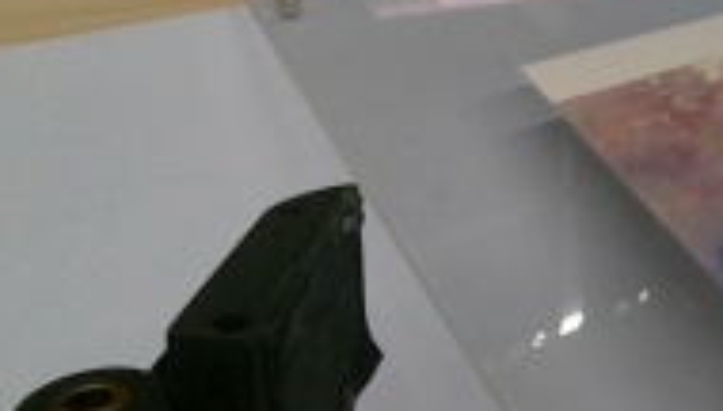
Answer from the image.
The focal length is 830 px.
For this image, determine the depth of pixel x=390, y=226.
Estimated at 0.260 m.

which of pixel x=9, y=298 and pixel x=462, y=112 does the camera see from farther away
Pixel x=462, y=112 sits farther back.

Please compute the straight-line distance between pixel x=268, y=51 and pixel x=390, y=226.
About 0.087 m.

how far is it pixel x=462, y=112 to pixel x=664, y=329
Around 0.104 m.

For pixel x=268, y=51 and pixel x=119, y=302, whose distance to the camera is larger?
I'd go with pixel x=268, y=51.

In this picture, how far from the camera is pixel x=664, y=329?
About 0.236 m from the camera.

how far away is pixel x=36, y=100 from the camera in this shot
Estimated at 0.290 m.

